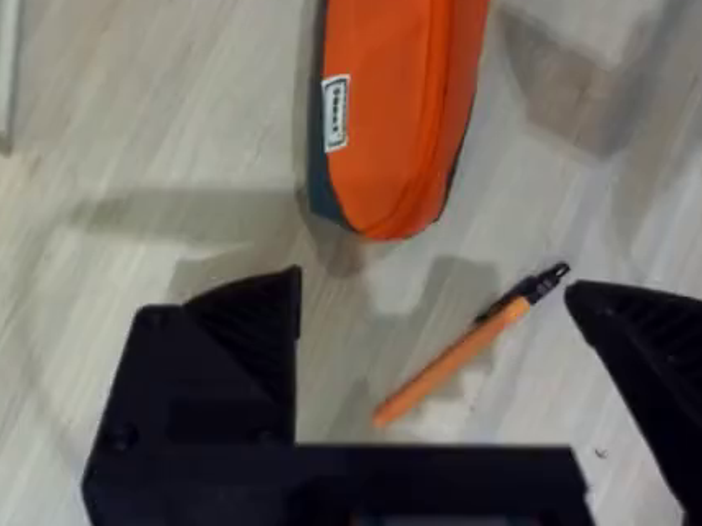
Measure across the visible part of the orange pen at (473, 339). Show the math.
Real span ≈ 14.5 cm
Opposite edges: (378, 425), (560, 262)
Span in pixels = √((560 - 378)² + (425 - 262)²) = 244 px
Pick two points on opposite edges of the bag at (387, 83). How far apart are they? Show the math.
Real span ≈ 8.1 cm
Opposite edges: (316, 76), (474, 92)
Span in pixels = √((474 - 316)² + (92 - 76)²) = 159 px
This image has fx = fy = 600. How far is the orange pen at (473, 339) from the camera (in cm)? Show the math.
Depth = focal length × real span / span in pixels = 600 × 14.5 / 244 = 35.7 cm
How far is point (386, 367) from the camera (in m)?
0.348
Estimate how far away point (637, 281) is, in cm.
36.5
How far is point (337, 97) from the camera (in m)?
0.301
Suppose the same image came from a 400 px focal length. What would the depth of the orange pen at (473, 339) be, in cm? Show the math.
Depth = focal length × real span / span in pixels = 400 × 14.5 / 244 = 23.8 cm
